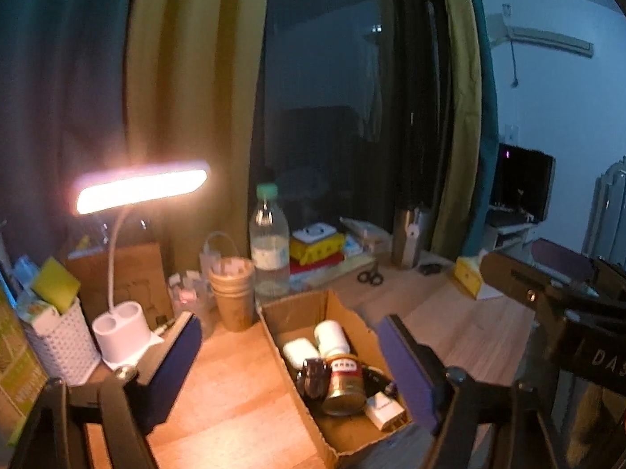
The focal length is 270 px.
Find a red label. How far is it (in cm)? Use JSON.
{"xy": [344, 387], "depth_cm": 27.4}
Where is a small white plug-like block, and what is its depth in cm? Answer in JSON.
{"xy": [385, 411], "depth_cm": 26.2}
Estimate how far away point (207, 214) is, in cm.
53.2
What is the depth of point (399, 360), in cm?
9.1
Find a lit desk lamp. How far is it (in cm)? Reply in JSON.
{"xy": [141, 192], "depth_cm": 22.3}
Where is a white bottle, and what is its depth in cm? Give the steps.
Location: (331, 336)
Edges: (316, 344), (344, 334)
Apparent size = sqrt((344 - 316)**2 + (344 - 334)**2) = 30 px
Actual size ~ 4.3 cm
Distance from the camera = focal length * actual size / apparent size = 270 * 4.3 / 30 = 38.7 cm
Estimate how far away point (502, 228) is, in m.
0.976
